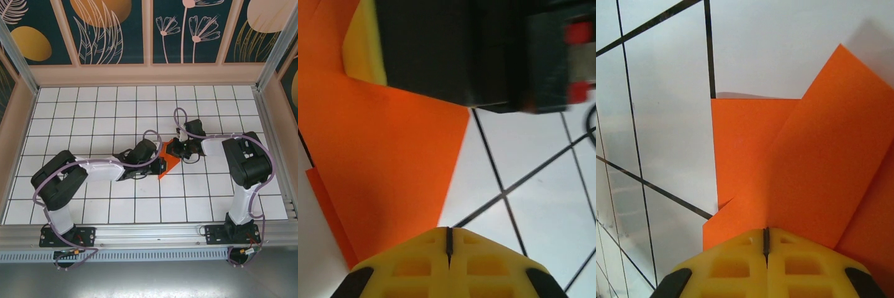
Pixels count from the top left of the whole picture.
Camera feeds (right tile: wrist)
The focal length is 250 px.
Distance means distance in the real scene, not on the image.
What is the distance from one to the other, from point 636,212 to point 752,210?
15.6 centimetres

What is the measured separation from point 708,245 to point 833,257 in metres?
0.076

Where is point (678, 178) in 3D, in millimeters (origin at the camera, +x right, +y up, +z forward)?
(-38, -17, 144)

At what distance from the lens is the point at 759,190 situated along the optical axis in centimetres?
9.2

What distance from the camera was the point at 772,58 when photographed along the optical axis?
0.260ft

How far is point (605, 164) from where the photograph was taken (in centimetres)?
26.7

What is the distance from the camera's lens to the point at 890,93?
55mm

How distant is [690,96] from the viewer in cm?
11.9

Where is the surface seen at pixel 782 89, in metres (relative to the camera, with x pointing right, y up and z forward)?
(0.012, 0.019, 0.078)

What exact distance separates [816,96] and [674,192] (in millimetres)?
112

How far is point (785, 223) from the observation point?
8.6 cm

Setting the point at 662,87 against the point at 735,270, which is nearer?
the point at 735,270

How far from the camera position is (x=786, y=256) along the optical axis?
0.069 meters

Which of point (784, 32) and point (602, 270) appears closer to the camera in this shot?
point (784, 32)

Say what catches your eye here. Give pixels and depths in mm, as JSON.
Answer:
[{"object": "paper", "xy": [750, 161], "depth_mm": 95}]

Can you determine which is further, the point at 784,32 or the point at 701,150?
the point at 701,150

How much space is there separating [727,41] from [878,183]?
0.072m

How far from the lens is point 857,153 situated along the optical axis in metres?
0.064
